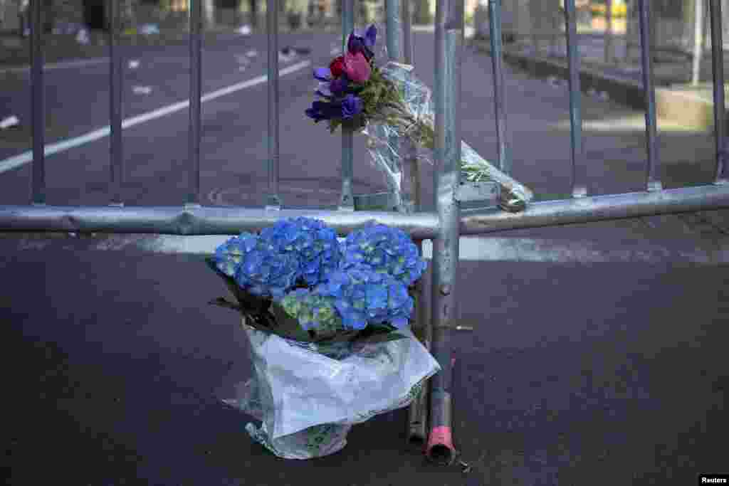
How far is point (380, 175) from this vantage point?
26.5ft

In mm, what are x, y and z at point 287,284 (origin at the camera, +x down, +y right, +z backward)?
(103, -191, -3074)

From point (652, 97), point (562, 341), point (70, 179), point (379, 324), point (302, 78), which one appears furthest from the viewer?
point (302, 78)

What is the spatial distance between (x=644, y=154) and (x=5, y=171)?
4692 mm

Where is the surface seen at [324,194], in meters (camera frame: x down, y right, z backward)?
(-0.27, -0.22, -6.76)

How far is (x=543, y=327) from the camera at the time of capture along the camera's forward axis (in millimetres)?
4484

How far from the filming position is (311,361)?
9.91 ft

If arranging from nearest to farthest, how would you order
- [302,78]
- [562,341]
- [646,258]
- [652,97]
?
1. [652,97]
2. [562,341]
3. [646,258]
4. [302,78]

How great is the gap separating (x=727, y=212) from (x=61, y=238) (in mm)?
3490

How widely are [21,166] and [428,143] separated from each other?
5501 millimetres

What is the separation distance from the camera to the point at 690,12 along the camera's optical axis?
17328 mm

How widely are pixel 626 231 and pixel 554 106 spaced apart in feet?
28.3

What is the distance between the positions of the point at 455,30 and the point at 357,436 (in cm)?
111

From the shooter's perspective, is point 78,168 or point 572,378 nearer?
point 572,378

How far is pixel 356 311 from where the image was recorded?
9.73ft

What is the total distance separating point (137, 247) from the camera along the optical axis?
5789 mm

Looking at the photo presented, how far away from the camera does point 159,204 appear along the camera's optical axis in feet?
23.1

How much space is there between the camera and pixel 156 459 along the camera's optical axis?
315 cm

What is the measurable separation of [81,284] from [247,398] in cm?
194

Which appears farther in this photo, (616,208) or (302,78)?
(302,78)

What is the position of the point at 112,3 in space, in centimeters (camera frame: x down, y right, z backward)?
(-66, -69, -338)

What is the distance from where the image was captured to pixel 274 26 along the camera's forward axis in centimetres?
336
